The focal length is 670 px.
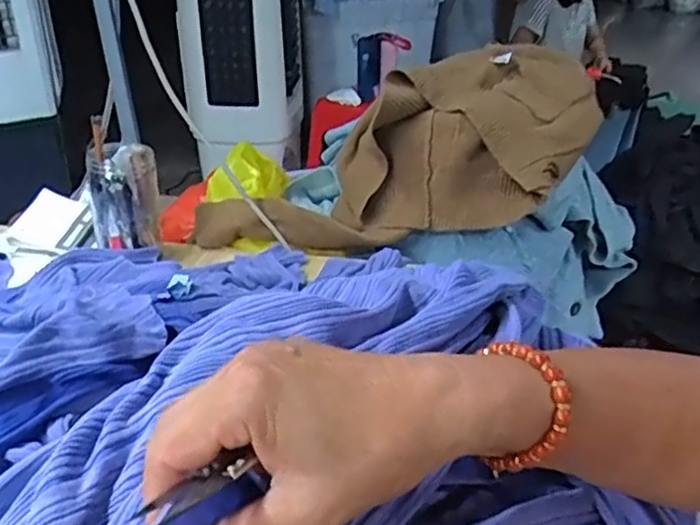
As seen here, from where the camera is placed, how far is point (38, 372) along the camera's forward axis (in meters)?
0.503

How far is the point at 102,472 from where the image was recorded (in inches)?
11.59

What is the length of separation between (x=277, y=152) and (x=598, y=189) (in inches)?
59.70

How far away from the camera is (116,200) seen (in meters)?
0.831

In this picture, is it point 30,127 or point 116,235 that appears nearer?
point 116,235

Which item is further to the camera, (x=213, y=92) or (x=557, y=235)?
(x=213, y=92)

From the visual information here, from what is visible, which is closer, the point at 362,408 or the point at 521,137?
the point at 362,408

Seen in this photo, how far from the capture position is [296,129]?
2.458 m

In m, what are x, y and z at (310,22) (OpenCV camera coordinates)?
(-0.158, -0.957, 2.668)

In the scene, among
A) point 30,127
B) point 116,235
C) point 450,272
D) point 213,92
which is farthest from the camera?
point 213,92

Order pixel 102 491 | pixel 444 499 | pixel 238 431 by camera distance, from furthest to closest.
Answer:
1. pixel 444 499
2. pixel 102 491
3. pixel 238 431

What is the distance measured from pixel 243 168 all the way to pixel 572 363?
0.809 meters

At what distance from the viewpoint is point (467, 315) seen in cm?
37.3

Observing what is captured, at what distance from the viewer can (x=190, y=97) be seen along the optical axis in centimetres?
231.1

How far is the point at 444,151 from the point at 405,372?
26.48 inches

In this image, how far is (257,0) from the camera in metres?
2.133

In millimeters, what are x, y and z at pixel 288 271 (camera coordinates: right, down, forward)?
(-76, 11, 830)

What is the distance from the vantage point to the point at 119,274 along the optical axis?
795 mm

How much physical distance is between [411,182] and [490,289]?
1.741 feet

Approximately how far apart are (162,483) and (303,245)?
2.230 feet

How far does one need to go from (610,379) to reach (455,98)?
678mm

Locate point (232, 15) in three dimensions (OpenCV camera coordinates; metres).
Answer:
(-0.371, -0.778, 2.105)

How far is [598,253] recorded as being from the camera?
3.396 ft
